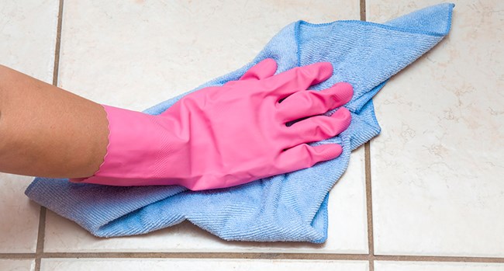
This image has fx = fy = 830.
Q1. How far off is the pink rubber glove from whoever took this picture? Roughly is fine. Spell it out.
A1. Eighty-three centimetres.

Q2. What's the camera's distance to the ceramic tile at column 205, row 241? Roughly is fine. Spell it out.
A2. Eighty-five centimetres.

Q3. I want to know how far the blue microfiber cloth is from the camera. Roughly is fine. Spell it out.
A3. Eighty-four centimetres.

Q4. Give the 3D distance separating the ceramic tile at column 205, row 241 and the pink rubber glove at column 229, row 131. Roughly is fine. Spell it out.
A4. Twelve centimetres.

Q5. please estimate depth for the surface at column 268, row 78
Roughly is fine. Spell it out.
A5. Eighty-five centimetres.

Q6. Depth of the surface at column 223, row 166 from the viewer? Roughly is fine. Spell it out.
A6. Eighty-three centimetres.

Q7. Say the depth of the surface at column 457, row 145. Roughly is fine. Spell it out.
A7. Eighty-seven centimetres.

